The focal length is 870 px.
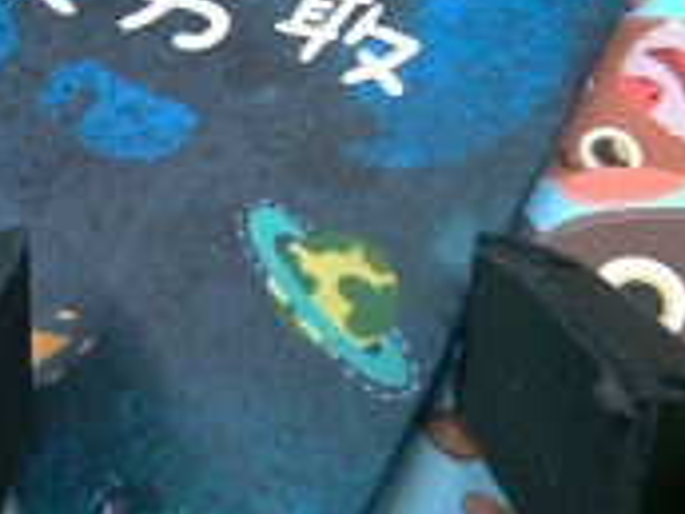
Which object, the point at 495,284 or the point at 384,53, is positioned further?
the point at 384,53

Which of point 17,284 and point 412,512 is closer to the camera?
point 17,284

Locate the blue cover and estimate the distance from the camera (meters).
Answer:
(117, 153), 0.105 meters

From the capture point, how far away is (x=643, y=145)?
0.131 meters

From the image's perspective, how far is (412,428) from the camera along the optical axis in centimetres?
9.1

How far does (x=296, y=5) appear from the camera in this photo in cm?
12.1

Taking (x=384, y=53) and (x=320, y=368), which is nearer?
(x=320, y=368)

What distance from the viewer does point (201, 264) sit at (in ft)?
0.317

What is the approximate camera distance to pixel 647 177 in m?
0.129

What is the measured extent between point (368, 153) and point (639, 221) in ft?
0.138

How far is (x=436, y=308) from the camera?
9.6cm

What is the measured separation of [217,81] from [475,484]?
58 millimetres

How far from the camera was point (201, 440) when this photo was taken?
0.288 ft

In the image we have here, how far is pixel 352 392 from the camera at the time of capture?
9.1 centimetres

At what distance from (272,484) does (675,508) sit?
35 mm

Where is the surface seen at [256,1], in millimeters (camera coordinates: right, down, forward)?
(-12, -36, 122)

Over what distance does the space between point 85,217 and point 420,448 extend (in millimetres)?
46

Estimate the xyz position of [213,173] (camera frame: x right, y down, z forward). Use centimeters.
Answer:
(-1.6, -1.0, 10.2)
